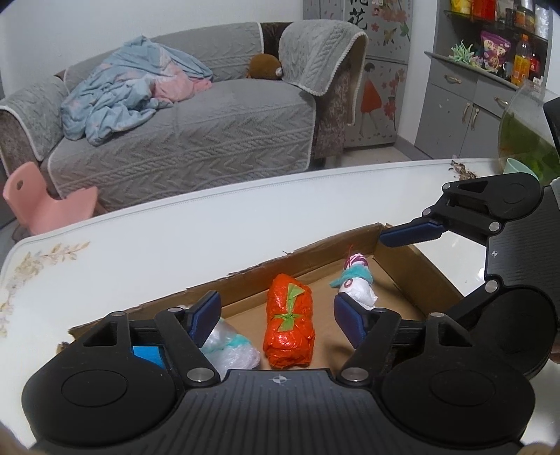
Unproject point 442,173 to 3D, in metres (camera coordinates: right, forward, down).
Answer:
(0.320, 0.436, -0.128)

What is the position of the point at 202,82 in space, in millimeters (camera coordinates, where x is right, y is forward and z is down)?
(-395, 1141, -798)

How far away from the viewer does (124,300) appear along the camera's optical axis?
243 mm

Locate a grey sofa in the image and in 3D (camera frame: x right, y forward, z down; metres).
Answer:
(196, 140), at (-0.320, 0.923, -0.375)

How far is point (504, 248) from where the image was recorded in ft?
0.33

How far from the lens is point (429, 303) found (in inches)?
8.52

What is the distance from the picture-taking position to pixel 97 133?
0.77 metres

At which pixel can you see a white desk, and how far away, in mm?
(140, 237), 309 mm

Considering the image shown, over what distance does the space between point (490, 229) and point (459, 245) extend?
0.719ft

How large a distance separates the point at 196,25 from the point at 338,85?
3.021 feet

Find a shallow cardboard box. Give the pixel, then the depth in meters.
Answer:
(245, 280), 0.219 meters

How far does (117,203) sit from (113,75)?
61.7cm

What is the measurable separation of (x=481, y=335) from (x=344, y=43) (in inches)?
43.72

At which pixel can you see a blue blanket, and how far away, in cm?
(118, 102), 81.7 cm

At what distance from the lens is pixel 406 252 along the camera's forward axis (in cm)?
23.0

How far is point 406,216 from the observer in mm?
338

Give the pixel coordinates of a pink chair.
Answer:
(42, 207)

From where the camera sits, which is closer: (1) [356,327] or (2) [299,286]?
(1) [356,327]

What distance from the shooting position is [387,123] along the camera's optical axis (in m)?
1.45

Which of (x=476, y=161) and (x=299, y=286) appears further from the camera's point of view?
(x=476, y=161)

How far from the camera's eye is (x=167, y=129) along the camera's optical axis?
872 mm

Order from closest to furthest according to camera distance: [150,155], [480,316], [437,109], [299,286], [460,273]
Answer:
[480,316], [299,286], [460,273], [150,155], [437,109]
